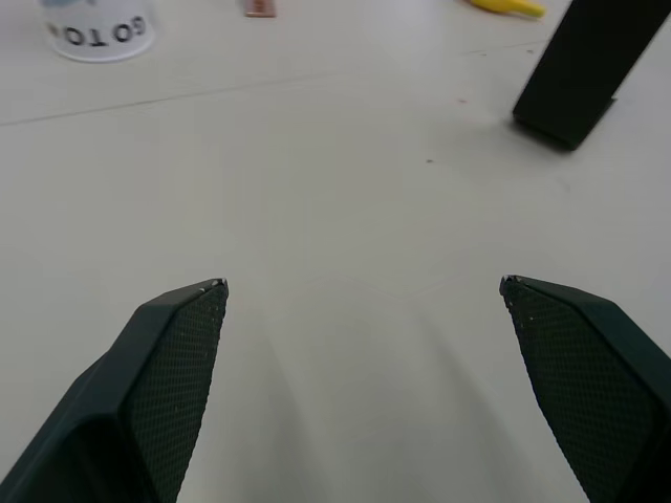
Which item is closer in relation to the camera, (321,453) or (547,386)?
(547,386)

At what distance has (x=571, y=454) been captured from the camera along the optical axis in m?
0.075

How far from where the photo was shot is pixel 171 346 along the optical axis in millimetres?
69

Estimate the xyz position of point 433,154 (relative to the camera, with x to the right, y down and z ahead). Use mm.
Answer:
(74, -64, 266)

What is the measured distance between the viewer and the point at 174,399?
7.0 cm

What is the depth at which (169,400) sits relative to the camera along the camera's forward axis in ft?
0.221

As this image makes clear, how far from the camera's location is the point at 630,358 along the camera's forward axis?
61 millimetres

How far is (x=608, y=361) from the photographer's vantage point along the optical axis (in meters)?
0.064

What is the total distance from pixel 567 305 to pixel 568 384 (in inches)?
0.59

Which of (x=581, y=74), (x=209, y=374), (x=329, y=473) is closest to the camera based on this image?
(x=209, y=374)

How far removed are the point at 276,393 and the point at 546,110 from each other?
0.257 meters

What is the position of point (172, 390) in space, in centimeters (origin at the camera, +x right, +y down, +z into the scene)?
(-2.5, 2.3, 6.9)

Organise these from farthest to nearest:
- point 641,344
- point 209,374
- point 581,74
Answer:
point 581,74 > point 209,374 > point 641,344

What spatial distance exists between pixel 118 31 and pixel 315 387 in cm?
30.7

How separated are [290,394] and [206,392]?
6.9 centimetres

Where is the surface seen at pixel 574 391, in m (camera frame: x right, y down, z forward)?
(0.047, 0.026, 0.074)

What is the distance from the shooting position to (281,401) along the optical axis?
14.9 cm

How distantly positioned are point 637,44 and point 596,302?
232 millimetres

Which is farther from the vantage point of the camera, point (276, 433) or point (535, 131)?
point (535, 131)

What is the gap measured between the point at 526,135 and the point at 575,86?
0.044 m

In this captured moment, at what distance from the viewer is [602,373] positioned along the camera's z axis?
0.066 meters

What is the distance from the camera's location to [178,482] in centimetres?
7.1

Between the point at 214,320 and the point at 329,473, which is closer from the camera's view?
the point at 214,320
